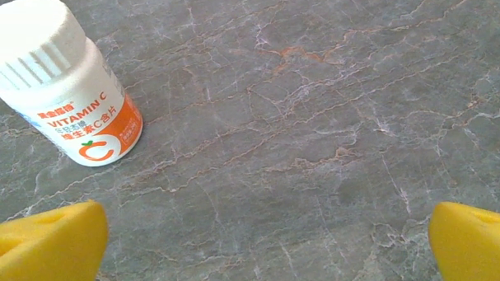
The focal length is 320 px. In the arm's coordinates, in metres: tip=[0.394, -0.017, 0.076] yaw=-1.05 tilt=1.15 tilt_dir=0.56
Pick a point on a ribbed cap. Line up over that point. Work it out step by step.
Ribbed cap: at (43, 38)
Going straight down, the gripper lands at: (281, 266)
Offset right in the picture ≈ -0.083 m
Offset up in the picture ≈ 0.061 m
Picture right, in the arm's axes = (cos(yaw), sin(yaw)) = (cos(-1.05), sin(-1.05)) = (0.498, -0.867)
Picture up, in the arm's axes = (-sin(yaw), cos(yaw)) = (0.867, 0.498)
Move = offset right * picture right + offset up * picture up = -0.083 * (0.498, -0.867) + 0.061 * (0.867, 0.498) = (0.012, 0.102) m
Target = tip + move = (0.394, -0.017) + (0.012, 0.102) = (0.406, 0.085) m
Distance to move = sqrt(0.012^2 + 0.102^2) = 0.103 m
Lined up already (within 0.02 m)? 0.103 >= 0.02, so no
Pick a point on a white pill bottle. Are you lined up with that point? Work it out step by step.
White pill bottle: at (58, 79)
Going straight down, the gripper lands at: (281, 266)
Offset right in the picture ≈ -0.085 m
Offset up in the picture ≈ 0.055 m
Picture right, in the arm's axes = (cos(yaw), sin(yaw)) = (cos(-1.05), sin(-1.05)) = (0.498, -0.867)
Picture up, in the arm's axes = (-sin(yaw), cos(yaw)) = (0.867, 0.498)
Move = offset right * picture right + offset up * picture up = -0.085 * (0.498, -0.867) + 0.055 * (0.867, 0.498) = (0.005, 0.101) m
Target = tip + move = (0.394, -0.017) + (0.005, 0.101) = (0.399, 0.084) m
Distance to move = sqrt(0.005^2 + 0.101^2) = 0.101 m
Lined up (within 0.02 m)? 0.101 >= 0.02, so no
